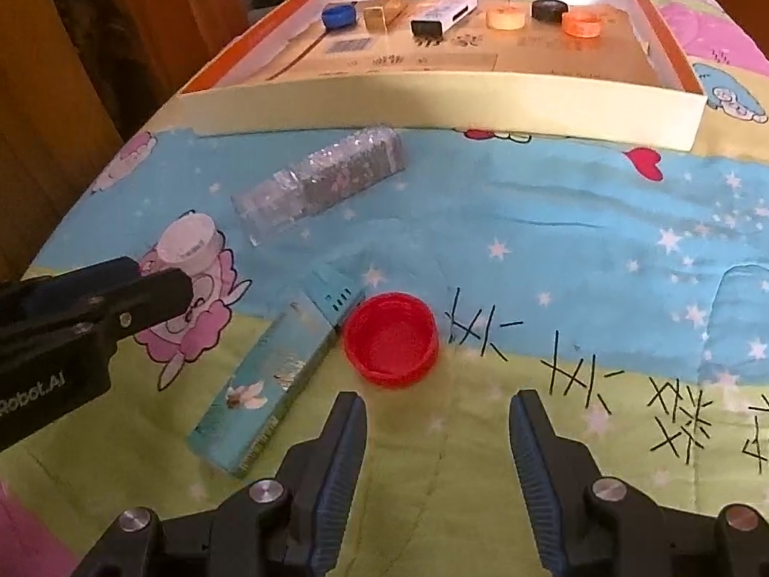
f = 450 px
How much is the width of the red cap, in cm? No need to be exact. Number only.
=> 3
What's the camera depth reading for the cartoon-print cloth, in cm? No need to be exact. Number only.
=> 15
